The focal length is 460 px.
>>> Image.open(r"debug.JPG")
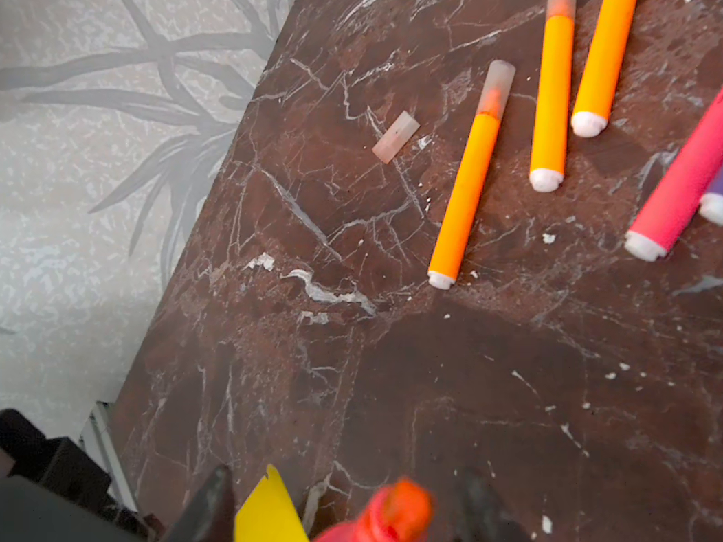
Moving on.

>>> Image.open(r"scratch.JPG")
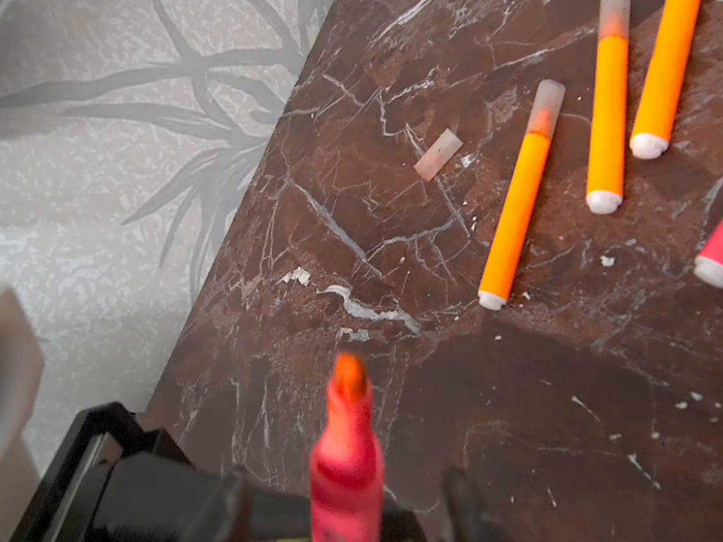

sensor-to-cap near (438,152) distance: 0.330 metres
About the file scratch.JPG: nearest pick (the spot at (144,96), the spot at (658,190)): the spot at (658,190)
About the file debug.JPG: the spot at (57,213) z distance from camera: 0.558 metres
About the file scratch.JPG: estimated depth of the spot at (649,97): 0.226 metres
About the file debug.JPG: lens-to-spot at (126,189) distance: 0.601 metres
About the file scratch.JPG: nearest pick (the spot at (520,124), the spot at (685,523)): the spot at (685,523)
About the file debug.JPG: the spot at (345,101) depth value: 0.423 metres
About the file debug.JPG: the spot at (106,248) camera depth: 0.598 metres
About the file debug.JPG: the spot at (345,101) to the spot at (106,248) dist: 0.386 metres
